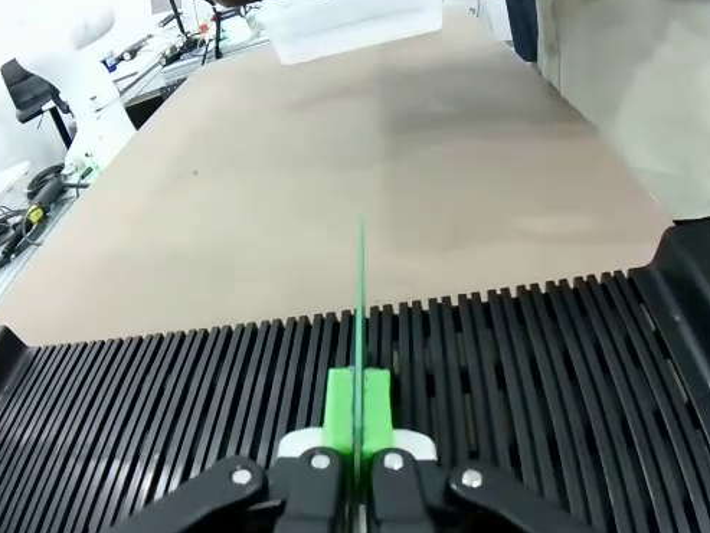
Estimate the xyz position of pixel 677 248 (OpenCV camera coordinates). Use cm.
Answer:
(16.3, -0.9, 22.5)

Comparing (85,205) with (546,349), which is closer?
(546,349)

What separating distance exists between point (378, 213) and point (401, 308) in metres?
0.13

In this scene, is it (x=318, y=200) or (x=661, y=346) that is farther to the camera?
(x=318, y=200)

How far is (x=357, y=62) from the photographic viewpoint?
0.76 m

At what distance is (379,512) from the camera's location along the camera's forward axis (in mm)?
89

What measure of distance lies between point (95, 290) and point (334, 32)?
23.41 inches

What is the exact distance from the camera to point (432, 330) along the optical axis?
0.26 metres

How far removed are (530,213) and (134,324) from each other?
29.5 centimetres

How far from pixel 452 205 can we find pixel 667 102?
8.83 inches

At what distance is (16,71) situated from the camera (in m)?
2.57

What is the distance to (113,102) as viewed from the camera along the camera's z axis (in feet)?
3.19

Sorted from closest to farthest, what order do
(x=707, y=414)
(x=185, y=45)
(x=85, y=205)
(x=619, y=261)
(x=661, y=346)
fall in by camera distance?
1. (x=707, y=414)
2. (x=661, y=346)
3. (x=619, y=261)
4. (x=85, y=205)
5. (x=185, y=45)

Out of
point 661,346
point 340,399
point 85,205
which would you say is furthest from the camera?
point 85,205

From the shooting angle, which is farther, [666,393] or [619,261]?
[619,261]

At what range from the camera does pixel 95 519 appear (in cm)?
20.4

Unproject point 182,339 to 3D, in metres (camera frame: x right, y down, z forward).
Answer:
(-0.104, 0.044, 0.298)

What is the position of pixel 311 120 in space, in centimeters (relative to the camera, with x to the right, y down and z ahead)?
(-5.1, -17.4, 59.7)

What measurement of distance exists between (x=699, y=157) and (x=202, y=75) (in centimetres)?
91.7

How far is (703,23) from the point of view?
32.0 centimetres

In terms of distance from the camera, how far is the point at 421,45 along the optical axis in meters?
0.77

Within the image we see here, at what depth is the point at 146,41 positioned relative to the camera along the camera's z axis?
99.35 inches

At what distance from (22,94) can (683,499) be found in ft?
11.25
